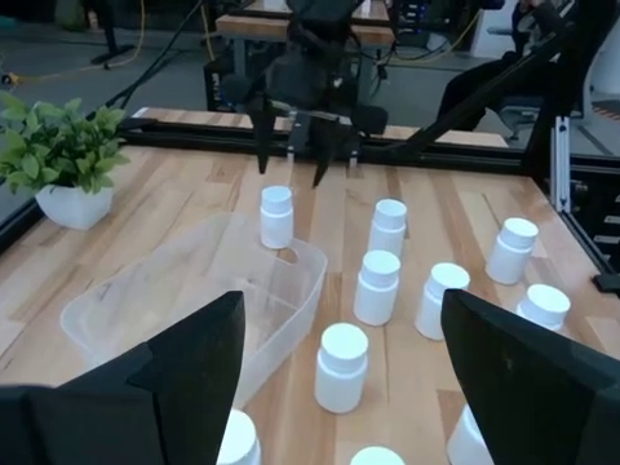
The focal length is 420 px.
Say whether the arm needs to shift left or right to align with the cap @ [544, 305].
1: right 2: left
1
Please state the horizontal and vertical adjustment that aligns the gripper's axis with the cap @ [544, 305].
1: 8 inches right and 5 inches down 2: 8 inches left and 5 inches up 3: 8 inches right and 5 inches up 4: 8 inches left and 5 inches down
1
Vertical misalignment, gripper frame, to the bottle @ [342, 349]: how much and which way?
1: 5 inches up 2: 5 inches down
2
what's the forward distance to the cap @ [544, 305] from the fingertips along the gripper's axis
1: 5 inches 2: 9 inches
2
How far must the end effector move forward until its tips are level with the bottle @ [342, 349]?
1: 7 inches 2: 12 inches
1
